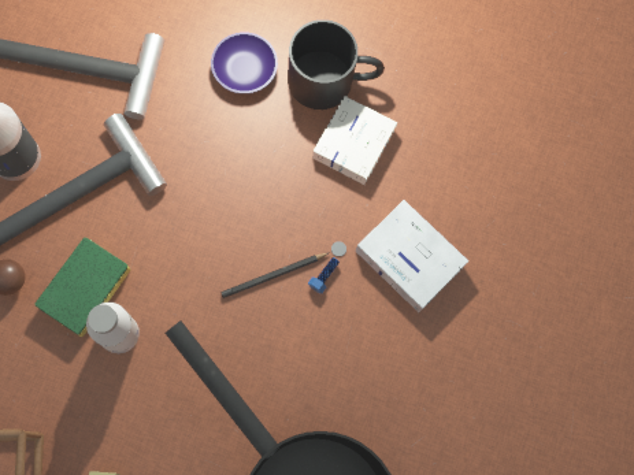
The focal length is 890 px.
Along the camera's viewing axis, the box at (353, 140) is 112 cm out.
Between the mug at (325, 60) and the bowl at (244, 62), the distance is 11 cm.
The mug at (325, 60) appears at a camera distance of 117 cm.
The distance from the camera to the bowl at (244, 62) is 116 cm.
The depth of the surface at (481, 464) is 106 cm.
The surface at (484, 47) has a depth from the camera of 119 cm.
